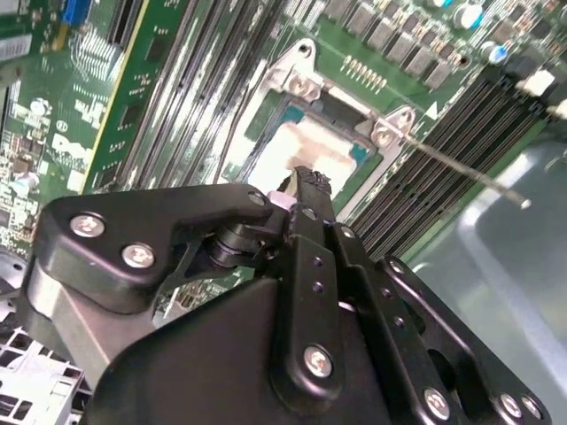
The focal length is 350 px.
Camera-wise, the spot at <244, 302> or the spot at <330, 187>, which is closer?
A: the spot at <330, 187> B: the spot at <244, 302>
B: the spot at <244, 302>
Which is nearer to the camera, would you say: the spot at <509, 295> or the spot at <89, 352>?
A: the spot at <89, 352> B: the spot at <509, 295>
A: the spot at <89, 352>
From the camera's point of view, is the spot at <520, 355> or the spot at <265, 262> farther away?
A: the spot at <265, 262> B: the spot at <520, 355>
B: the spot at <520, 355>
Checking: how far is the spot at <62, 261> from my camera right now?
A: 10 centimetres B: 6 centimetres
B: 6 centimetres
What's the length of the vector from the spot at <244, 302> to the spot at <330, 187>?
A: 20 centimetres B: 4 centimetres C: 44 centimetres D: 9 centimetres
D: 9 centimetres
